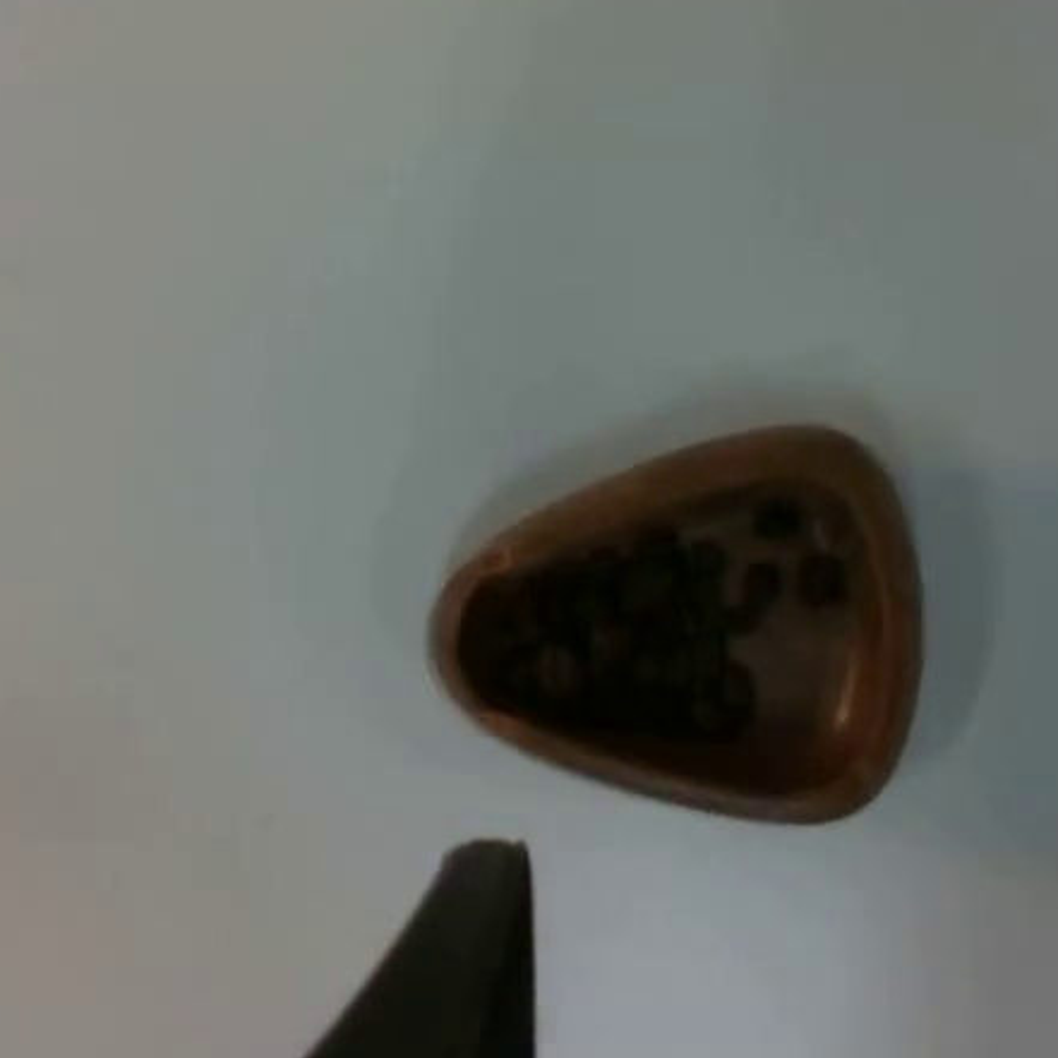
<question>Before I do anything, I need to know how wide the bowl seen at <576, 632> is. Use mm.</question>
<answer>Just about 97 mm.</answer>
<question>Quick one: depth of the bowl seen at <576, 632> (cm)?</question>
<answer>29.9 cm, roughly.</answer>
